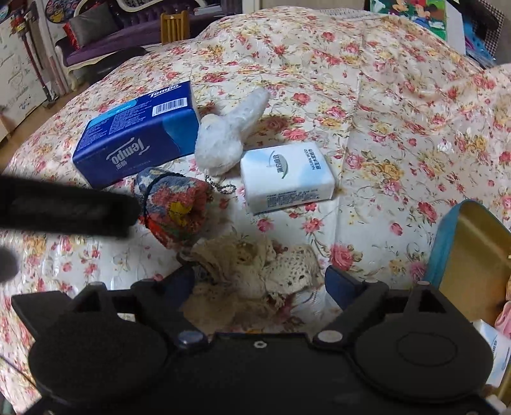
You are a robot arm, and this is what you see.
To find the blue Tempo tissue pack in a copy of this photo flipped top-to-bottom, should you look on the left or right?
left
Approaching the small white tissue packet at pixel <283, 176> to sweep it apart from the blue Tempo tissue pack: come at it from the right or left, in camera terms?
left
